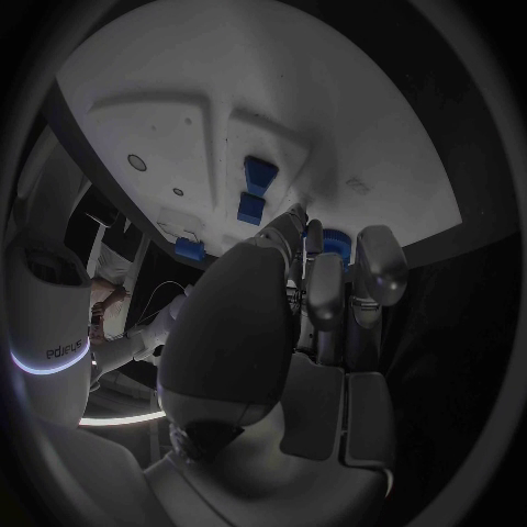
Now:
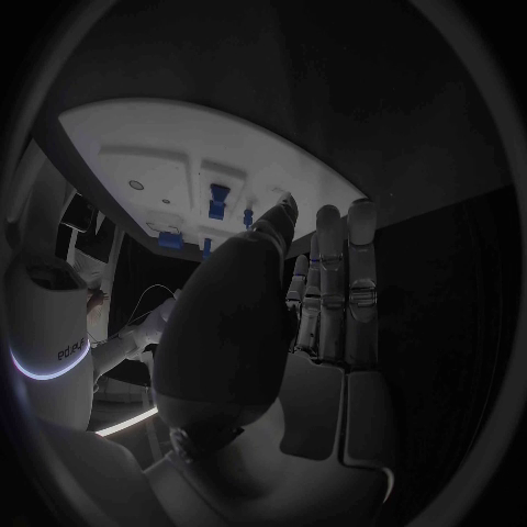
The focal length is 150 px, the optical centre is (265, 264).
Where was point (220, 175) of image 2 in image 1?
[262, 135]
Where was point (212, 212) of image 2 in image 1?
[243, 211]
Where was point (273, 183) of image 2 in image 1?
[350, 170]
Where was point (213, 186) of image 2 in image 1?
[249, 160]
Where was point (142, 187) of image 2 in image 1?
[144, 166]
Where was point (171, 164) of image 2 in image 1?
[180, 114]
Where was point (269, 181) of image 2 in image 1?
[344, 165]
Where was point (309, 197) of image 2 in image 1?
[392, 202]
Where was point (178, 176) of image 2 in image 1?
[191, 141]
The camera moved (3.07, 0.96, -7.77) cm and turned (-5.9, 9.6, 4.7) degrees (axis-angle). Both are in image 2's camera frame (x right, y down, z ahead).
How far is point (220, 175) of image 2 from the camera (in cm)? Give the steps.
In image 1: (262, 135)
Lens distortion: too large to triangulate
Depth ≈ 14.5 cm
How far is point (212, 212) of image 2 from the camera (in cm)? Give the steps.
In image 1: (243, 211)
Lens distortion: too large to triangulate
Depth ≈ 19.3 cm
